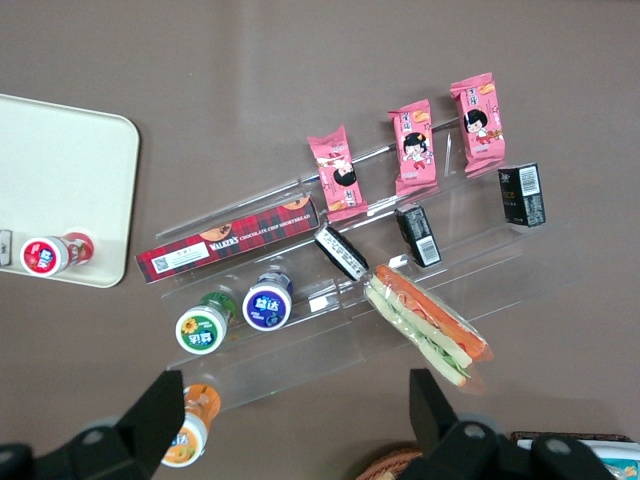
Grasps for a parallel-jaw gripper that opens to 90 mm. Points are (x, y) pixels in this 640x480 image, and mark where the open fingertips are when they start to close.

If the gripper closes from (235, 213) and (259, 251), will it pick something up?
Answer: Yes

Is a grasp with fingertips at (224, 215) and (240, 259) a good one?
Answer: Yes

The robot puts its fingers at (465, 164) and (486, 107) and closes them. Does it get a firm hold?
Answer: No

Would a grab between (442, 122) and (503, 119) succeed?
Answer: Yes

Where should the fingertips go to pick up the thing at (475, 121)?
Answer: [[447, 138], [501, 116]]

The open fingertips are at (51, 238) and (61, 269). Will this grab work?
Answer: No

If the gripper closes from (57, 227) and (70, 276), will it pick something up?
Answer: Yes

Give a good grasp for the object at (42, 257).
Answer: [[48, 228], [64, 278]]

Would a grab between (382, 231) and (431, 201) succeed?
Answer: Yes

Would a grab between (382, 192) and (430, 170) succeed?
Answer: No

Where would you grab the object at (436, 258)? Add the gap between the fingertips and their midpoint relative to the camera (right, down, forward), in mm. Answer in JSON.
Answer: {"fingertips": [[386, 225], [444, 247]], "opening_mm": 80, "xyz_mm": [116, -5, 487]}

